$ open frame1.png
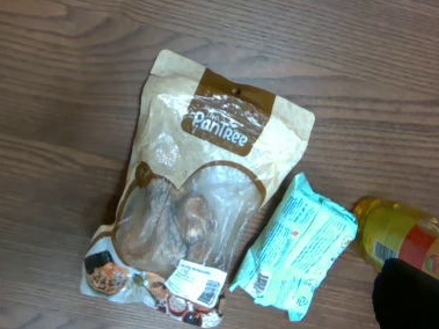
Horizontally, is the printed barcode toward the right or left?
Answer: right
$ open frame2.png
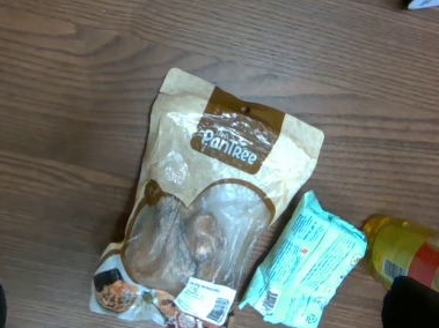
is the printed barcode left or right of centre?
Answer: right
